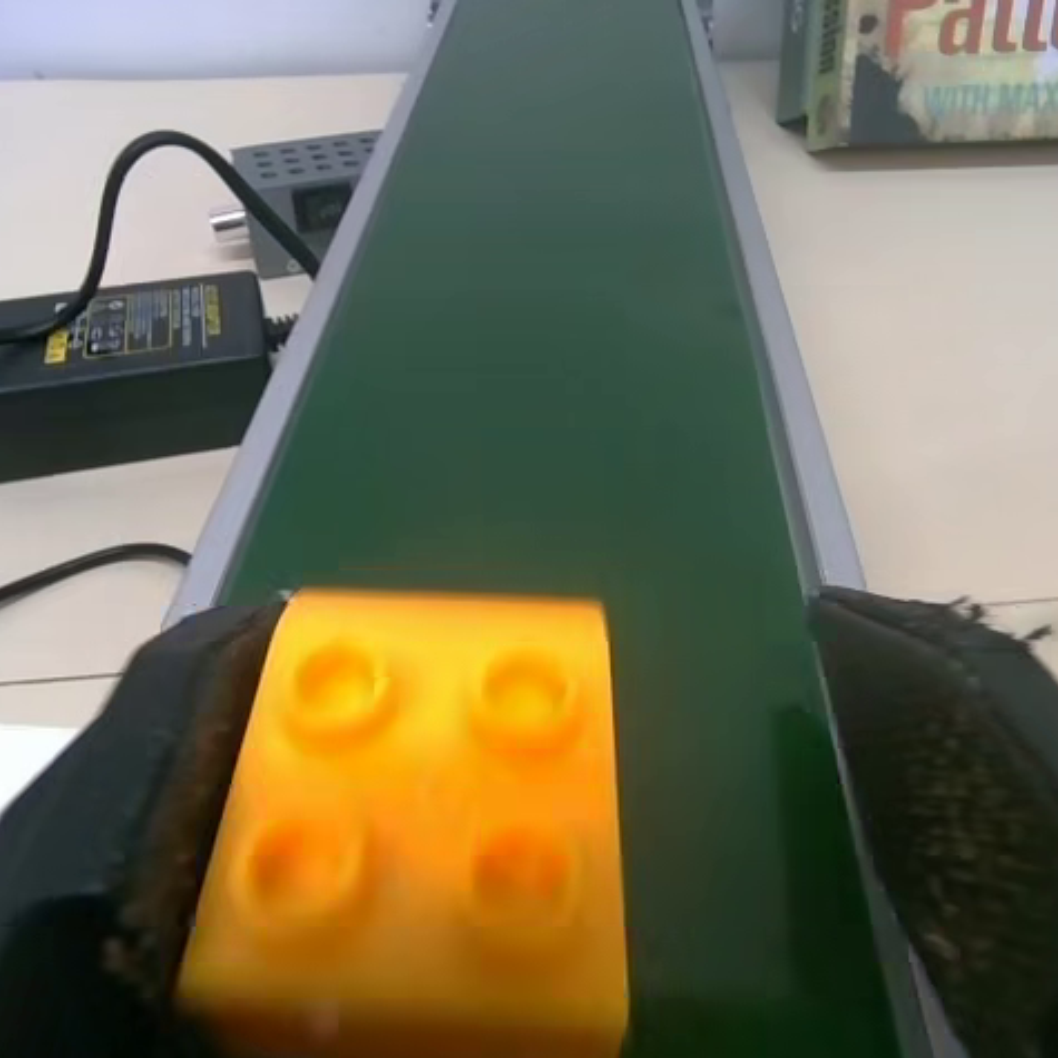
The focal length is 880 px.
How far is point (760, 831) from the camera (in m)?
0.095
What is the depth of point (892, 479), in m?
0.241
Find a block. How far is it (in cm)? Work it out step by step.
Location: (415, 811)
Edge pixels: (219, 829), (618, 829)
Apparent size = 618 - 219 = 399 px
Physical size ≈ 3.3 cm
Distance from the camera = focal length * physical size / apparent size = 880 * 3.3 / 399 = 7.3 cm
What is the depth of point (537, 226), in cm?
19.9
